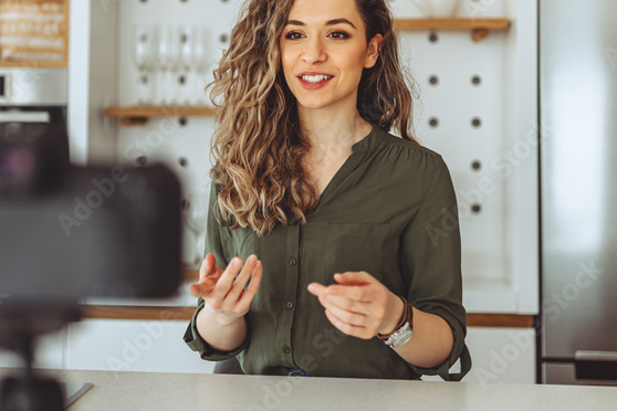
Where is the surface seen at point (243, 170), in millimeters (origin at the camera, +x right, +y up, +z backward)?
(-118, 64, -1617)

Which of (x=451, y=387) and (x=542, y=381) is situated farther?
(x=542, y=381)

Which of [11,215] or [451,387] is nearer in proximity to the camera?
[11,215]

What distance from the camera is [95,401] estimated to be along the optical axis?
3.43 feet

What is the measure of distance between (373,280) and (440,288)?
0.35 metres

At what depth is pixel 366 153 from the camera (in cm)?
165

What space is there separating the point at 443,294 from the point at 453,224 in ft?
0.45

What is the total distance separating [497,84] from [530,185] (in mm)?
440

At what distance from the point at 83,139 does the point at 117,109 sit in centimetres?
19

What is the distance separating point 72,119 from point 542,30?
1359 millimetres

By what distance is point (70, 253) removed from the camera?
356 millimetres

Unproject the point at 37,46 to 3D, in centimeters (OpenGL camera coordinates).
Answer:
(-80, 47, -255)

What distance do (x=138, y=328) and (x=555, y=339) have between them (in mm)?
1135

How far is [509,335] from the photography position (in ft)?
8.08

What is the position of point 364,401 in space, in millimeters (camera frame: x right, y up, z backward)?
(64, -230, -1067)

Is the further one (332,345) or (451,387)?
(332,345)

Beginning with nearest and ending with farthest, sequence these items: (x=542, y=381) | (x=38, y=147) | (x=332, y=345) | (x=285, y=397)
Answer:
(x=38, y=147) → (x=285, y=397) → (x=332, y=345) → (x=542, y=381)

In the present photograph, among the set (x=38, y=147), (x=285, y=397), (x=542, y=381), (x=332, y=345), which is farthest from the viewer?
(x=542, y=381)

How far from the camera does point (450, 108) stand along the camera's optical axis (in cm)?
282

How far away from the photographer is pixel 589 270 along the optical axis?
2.50 metres

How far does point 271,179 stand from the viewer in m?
1.60

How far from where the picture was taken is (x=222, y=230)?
1.66m

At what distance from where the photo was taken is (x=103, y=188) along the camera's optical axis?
0.36 metres
